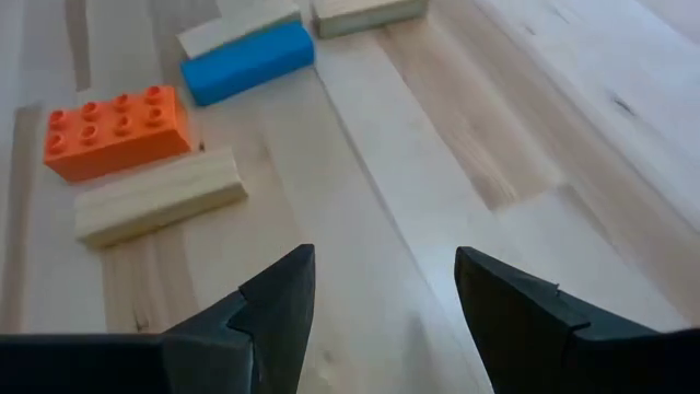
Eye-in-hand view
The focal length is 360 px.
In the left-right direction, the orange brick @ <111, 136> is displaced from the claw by 13.1 centimeters to the left.
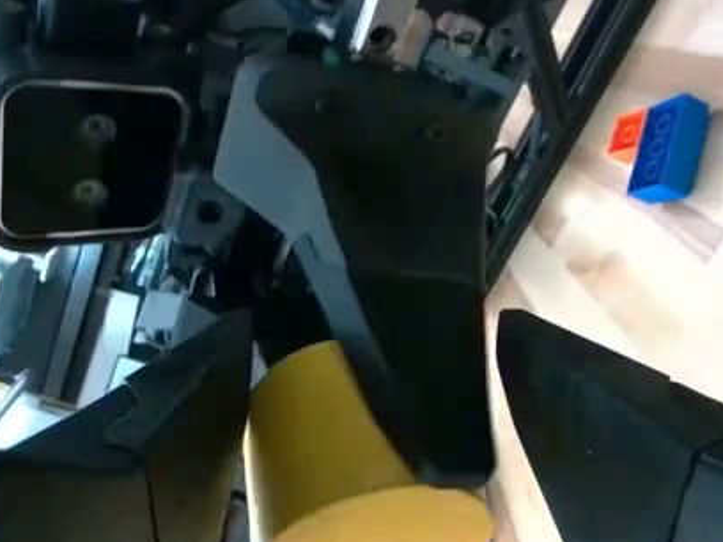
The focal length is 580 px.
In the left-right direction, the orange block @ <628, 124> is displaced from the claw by 20.5 centimeters to the right.
